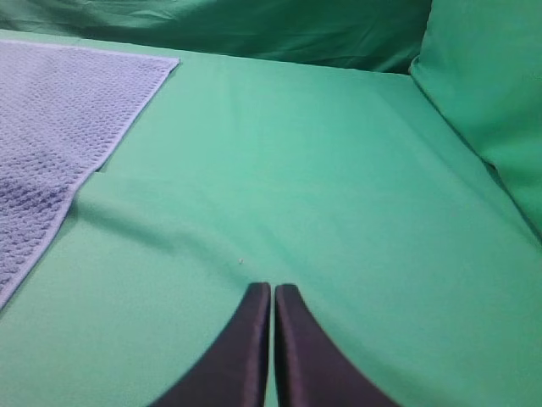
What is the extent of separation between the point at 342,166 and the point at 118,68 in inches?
14.03

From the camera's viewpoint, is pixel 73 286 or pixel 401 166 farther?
pixel 401 166

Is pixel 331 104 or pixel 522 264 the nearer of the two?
pixel 522 264

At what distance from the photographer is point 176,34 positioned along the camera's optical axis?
2.267ft

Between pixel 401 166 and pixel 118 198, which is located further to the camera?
pixel 401 166

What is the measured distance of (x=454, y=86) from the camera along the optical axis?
543mm

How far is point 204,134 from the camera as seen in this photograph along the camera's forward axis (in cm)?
46.1

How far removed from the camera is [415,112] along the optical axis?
22.00 inches

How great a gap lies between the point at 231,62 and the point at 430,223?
1.355 feet

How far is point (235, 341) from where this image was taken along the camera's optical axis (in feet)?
0.284

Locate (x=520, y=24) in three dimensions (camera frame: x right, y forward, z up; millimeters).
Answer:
(246, 414, 166)

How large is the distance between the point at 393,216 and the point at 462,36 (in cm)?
29.6

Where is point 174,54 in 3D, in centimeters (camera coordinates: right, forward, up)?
(-14.9, 65.3, 21.6)

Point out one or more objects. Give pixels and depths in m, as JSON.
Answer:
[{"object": "table cloth", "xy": [145, 216], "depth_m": 0.339}]

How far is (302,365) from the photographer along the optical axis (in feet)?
0.256

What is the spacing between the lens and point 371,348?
0.264 metres

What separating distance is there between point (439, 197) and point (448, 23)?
29.2 centimetres

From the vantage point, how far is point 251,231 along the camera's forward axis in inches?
13.44
